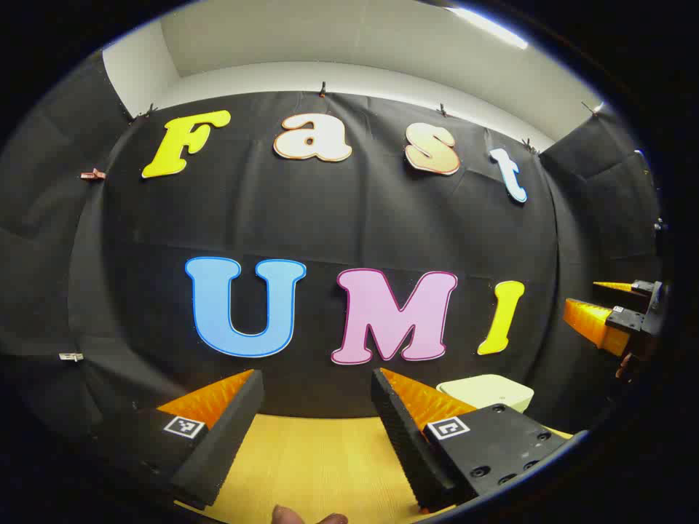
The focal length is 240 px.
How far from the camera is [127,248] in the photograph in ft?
1.577

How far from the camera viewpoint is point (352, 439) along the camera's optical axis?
1.731ft

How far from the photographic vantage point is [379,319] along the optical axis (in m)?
0.602

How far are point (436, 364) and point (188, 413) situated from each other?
0.723 metres

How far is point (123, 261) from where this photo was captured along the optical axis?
0.475m

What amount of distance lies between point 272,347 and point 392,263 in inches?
16.08

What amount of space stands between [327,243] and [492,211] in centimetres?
58.8

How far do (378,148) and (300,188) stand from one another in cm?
29.3

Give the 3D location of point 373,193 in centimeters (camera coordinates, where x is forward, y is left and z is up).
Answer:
(62.6, -7.2, 21.5)

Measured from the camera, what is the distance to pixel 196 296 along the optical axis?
20.45 inches

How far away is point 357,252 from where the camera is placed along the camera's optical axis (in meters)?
0.608

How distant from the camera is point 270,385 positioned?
1.835 feet

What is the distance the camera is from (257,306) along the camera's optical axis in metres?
0.555

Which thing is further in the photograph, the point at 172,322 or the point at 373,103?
the point at 373,103

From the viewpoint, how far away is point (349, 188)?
618mm

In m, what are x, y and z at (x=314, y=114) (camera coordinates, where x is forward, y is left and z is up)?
(0.619, 0.093, 0.554)

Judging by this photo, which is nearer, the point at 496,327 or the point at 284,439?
the point at 284,439

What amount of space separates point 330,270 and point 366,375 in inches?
14.23

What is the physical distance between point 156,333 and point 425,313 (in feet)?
2.638

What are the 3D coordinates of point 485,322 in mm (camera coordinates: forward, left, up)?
(653, -456, -215)
